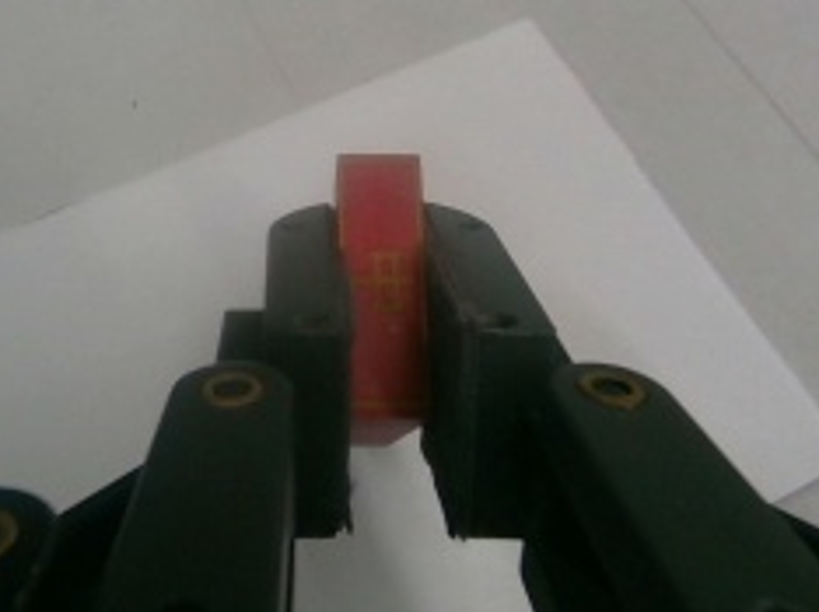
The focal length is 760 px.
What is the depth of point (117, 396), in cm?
14.0
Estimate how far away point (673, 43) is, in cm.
16.7
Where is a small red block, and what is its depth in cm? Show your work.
Location: (379, 267)
Endpoints: (381, 155), (381, 442)
Apparent size = 442 − 155 = 287 px
Real size ≈ 3.8 cm
Depth = focal length × real size / apparent size = 760 × 3.8 / 287 = 10.1 cm
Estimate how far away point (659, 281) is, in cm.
14.4
